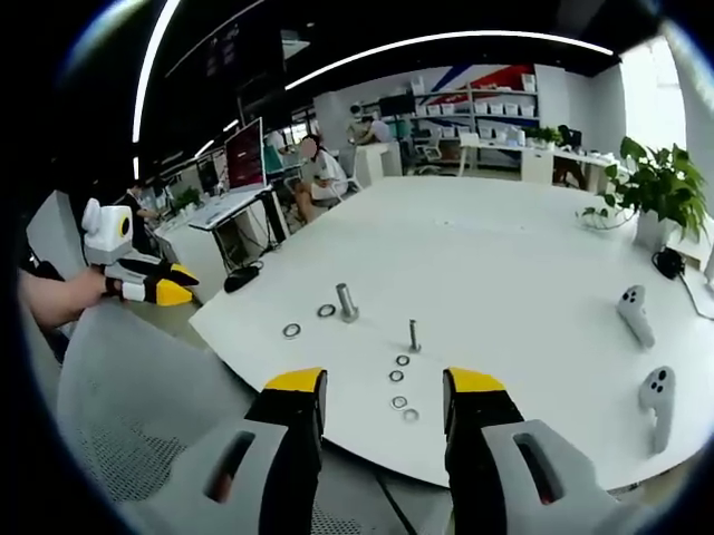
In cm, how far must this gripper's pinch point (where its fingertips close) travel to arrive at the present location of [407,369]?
19.1

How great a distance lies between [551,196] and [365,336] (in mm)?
927

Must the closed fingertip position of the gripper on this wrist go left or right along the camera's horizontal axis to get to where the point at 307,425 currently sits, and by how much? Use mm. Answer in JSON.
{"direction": "left", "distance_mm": 34}

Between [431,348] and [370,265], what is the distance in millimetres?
258

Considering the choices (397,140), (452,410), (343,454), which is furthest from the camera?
(397,140)

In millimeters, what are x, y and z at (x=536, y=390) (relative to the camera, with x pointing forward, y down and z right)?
(218, 157, 203)

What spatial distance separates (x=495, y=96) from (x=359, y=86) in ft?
10.659

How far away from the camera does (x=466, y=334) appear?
0.324 metres

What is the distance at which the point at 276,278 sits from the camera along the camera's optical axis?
0.556m

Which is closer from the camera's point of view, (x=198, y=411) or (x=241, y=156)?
(x=198, y=411)

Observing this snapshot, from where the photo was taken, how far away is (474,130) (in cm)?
411.5

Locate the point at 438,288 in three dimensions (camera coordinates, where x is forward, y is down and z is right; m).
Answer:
(0.425, 0.039, 0.116)

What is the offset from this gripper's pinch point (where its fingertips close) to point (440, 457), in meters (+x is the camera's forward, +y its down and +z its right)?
(0.058, 0.150, 0.058)

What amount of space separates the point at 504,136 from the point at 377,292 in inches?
127.50

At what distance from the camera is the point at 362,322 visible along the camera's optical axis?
386 mm

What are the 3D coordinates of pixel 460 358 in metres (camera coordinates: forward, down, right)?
(0.293, 0.126, 0.116)

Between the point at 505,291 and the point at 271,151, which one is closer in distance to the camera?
the point at 505,291

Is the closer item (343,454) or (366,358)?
(343,454)

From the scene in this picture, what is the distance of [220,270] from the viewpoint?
6.349ft

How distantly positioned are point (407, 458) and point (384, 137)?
4546 millimetres

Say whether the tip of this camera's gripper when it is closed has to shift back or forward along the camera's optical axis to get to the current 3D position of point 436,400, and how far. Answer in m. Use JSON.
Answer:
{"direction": "forward", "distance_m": 0.121}

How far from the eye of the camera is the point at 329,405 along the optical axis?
26.4 cm

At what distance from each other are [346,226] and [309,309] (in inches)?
14.81

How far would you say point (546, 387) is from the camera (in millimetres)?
217

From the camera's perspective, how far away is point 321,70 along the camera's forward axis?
329.1 cm

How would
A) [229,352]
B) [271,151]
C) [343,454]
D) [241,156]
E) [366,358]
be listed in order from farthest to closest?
[271,151] → [241,156] → [229,352] → [366,358] → [343,454]

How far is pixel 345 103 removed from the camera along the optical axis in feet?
16.258
